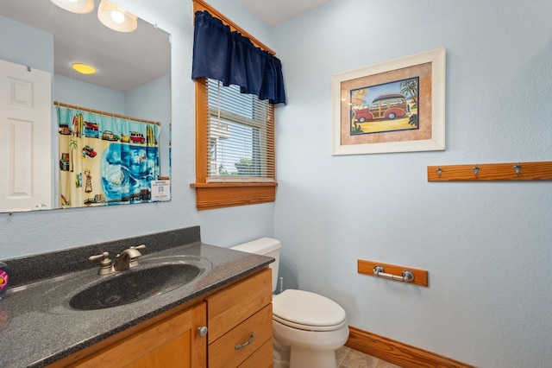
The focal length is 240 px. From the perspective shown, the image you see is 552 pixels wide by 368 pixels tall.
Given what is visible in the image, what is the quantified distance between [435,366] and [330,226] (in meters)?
1.04

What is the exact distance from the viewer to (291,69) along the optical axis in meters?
2.07

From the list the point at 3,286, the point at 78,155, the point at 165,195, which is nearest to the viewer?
the point at 3,286

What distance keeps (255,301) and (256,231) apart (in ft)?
3.00

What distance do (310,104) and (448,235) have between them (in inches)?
51.8

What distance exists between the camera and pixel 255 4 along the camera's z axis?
1.88 m

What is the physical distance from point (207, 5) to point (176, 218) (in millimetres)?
1367

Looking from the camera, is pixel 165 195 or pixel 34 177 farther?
pixel 165 195

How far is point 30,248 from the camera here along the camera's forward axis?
0.92 meters

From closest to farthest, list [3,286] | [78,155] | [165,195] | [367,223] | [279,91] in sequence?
[3,286] < [78,155] < [165,195] < [367,223] < [279,91]

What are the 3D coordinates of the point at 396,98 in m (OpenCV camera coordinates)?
(0.79, -0.56, 1.61)

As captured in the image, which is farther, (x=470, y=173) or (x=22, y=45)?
(x=470, y=173)

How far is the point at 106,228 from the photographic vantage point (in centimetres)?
112

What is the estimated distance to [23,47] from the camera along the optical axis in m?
0.90

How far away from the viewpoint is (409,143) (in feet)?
5.14

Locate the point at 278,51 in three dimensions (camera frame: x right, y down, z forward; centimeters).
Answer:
(2, -116, 215)

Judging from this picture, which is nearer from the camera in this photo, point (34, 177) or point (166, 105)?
point (34, 177)

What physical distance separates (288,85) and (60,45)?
149 centimetres

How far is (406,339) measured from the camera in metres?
1.59

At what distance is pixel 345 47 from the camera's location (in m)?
1.80

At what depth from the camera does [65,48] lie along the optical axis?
1.01 m

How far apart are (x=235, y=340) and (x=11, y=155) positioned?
3.51 feet

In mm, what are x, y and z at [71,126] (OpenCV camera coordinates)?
(-847, -237, 1011)
